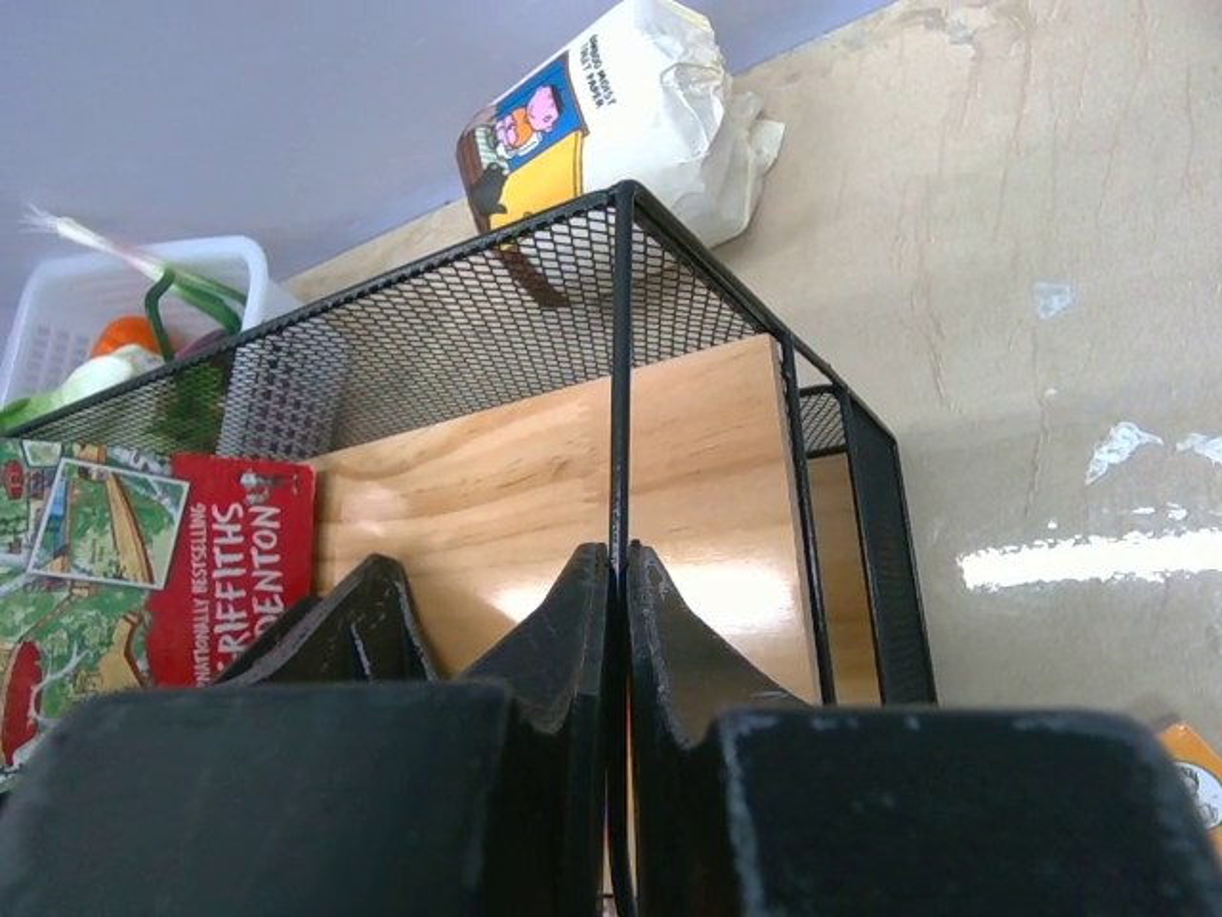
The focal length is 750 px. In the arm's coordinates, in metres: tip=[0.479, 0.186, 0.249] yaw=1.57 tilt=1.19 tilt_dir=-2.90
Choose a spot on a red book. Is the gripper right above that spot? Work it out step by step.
Red book: pixel (146, 564)
Going straight down, the gripper lands at: (741, 585)
Offset right in the image ≈ -0.200 m
Offset up in the image ≈ 0.012 m
Image right, in the arm's axes = (cos(yaw), sin(yaw)) = (cos(1.57), sin(1.57)) = (0.001, 1.000)
Image up, in the arm's axes = (-sin(yaw), cos(yaw)) = (-1.000, 0.001)
Move = offset right · image right + offset up · image up = -0.200 · (0.001, 1.000) + 0.012 · (-1.000, 0.001) = (-0.012, -0.200) m
Goal = tip + move = (0.479, 0.186) + (-0.012, -0.200) = (0.467, -0.014) m
Length of the move = √((-0.012)² + (-0.200)²) = 0.200 m
Lined up (within 0.02 m)? 0.200 ≥ 0.02, so no
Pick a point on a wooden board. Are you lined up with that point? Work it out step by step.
Wooden board: pixel (485, 497)
Going straight down, the gripper lands at: (741, 585)
Offset right in the image ≈ -0.089 m
Offset up in the image ≈ 0.033 m
Image right, in the arm's axes = (cos(yaw), sin(yaw)) = (cos(1.57), sin(1.57)) = (0.001, 1.000)
Image up, in the arm's axes = (-sin(yaw), cos(yaw)) = (-1.000, 0.001)
Move = offset right · image right + offset up · image up = -0.089 · (0.001, 1.000) + 0.033 · (-1.000, 0.001) = (-0.033, -0.089) m
Goal = tip + move = (0.479, 0.186) + (-0.033, -0.089) = (0.446, 0.097) m
Length of the move = √((-0.033)² + (-0.089)²) = 0.095 m
Lined up (within 0.02 m)? 0.095 ≥ 0.02, so no
